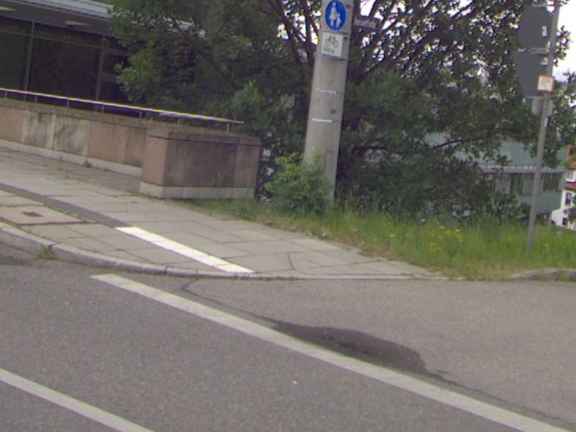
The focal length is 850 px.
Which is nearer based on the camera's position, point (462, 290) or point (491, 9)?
point (462, 290)

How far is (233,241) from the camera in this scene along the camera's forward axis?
9.31 metres

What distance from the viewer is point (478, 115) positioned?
18.9m

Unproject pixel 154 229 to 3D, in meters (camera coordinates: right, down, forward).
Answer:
(-1.44, 0.13, 9.28)

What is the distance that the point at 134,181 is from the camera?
43.3 ft

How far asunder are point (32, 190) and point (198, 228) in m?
2.39

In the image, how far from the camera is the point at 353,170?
51.7 ft

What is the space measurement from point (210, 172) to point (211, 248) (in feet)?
11.0

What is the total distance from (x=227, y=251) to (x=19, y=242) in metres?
2.04

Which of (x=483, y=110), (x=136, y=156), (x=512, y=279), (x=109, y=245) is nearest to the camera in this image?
(x=109, y=245)

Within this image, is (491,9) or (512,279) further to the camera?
(491,9)

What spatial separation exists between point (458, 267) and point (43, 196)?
4.99 meters

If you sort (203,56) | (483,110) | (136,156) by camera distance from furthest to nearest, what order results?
(483,110) > (203,56) > (136,156)

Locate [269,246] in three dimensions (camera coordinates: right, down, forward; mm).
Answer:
(-189, 311, 9339)

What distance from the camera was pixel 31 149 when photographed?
614 inches

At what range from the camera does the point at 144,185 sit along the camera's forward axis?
37.7ft

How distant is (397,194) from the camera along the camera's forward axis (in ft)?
46.1

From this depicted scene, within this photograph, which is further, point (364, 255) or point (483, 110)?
point (483, 110)

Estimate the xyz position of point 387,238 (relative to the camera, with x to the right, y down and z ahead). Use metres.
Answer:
(1.23, 0.25, 10.46)

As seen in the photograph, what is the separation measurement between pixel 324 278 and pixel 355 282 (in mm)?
306

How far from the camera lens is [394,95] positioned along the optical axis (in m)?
12.8

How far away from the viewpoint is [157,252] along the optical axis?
325 inches

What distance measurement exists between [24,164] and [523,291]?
325 inches
